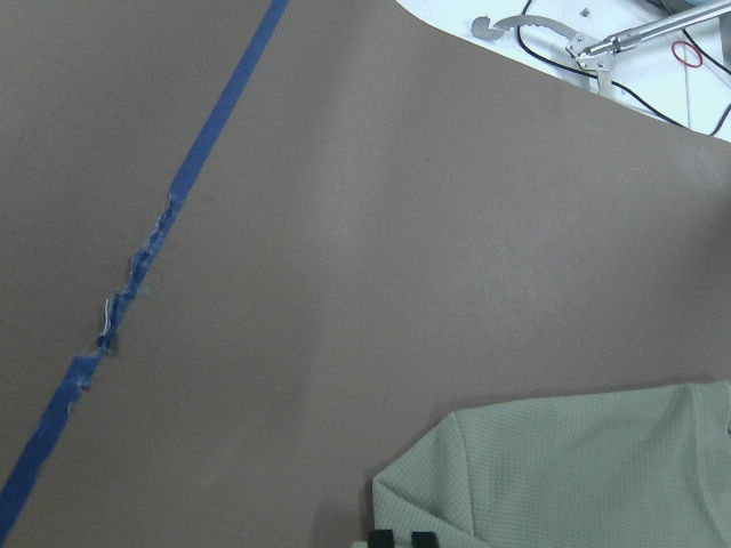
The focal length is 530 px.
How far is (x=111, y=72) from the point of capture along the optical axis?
0.29 metres

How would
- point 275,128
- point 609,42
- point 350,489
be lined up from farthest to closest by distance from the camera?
1. point 609,42
2. point 275,128
3. point 350,489

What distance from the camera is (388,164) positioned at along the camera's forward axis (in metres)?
0.32

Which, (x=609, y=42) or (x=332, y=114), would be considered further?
(x=609, y=42)

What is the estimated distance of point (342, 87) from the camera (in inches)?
13.04

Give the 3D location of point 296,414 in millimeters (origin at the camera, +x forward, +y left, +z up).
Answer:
(240, 32, -62)

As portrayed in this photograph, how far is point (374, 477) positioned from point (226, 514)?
64 mm

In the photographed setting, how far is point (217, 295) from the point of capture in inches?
10.06

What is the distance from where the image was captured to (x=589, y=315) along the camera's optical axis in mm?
304

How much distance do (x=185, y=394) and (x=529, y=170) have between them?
0.803 ft

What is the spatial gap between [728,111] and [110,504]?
70.9 centimetres

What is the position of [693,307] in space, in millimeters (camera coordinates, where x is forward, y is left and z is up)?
(325, -201, -19)

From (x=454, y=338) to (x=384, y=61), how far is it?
19.2cm

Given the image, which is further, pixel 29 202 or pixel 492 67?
pixel 492 67

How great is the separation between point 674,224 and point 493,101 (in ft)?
0.48

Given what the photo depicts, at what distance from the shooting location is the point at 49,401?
0.22 m

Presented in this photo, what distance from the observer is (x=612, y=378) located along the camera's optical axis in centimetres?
28.9

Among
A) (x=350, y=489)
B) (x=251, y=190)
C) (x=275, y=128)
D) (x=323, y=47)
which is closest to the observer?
(x=350, y=489)

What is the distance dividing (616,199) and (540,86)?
0.322 ft

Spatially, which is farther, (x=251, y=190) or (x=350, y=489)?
(x=251, y=190)

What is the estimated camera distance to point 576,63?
1.862 ft

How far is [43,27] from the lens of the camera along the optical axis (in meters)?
0.30

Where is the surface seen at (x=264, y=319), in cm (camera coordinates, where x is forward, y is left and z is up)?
(25.6, 4.9, -2.0)
